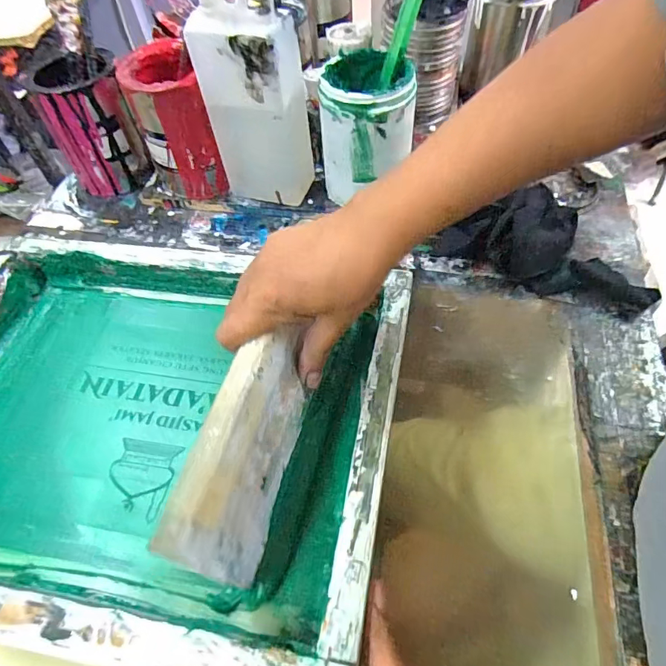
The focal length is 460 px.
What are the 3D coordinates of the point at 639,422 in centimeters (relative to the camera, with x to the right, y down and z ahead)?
(26.3, 7.7, 39.4)

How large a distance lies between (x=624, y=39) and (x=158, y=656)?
1.504ft

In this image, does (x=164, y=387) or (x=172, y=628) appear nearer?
(x=172, y=628)

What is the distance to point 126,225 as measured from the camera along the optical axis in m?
0.588

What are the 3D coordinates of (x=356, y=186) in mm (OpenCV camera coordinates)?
(26, -167, 523)

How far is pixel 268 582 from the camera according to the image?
0.329 metres

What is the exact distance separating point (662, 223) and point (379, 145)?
110.1 centimetres

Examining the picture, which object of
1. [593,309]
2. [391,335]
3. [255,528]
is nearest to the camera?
[255,528]

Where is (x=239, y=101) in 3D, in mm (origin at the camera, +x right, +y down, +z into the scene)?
(-94, -234, 464)

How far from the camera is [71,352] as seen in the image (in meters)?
0.467

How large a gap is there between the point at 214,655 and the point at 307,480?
128 millimetres

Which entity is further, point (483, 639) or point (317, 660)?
point (483, 639)

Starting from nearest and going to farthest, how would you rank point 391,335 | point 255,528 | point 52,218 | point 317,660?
point 317,660, point 255,528, point 391,335, point 52,218

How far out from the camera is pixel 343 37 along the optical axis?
24.15 inches

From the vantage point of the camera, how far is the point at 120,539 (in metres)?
0.359

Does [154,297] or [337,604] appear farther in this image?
[154,297]

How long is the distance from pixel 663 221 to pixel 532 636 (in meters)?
1.142

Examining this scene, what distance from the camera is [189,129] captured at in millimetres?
515

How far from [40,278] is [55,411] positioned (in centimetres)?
16.5

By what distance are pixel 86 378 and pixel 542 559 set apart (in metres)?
0.500

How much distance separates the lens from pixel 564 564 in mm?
471

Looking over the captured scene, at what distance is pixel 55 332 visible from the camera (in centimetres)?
48.3

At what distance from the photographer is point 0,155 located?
171.9 cm
